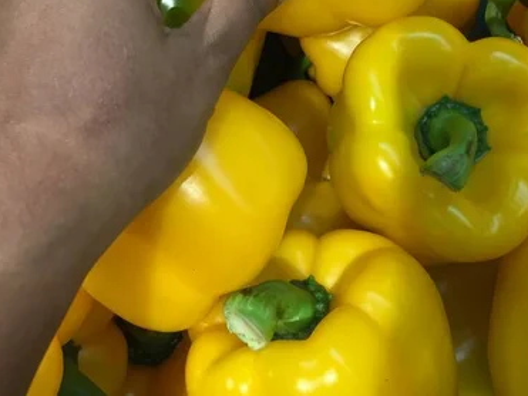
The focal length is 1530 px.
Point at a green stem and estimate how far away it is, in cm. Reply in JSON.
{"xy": [276, 311], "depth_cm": 52.3}
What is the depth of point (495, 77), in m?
0.569
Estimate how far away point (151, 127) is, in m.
0.476
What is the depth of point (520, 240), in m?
0.554
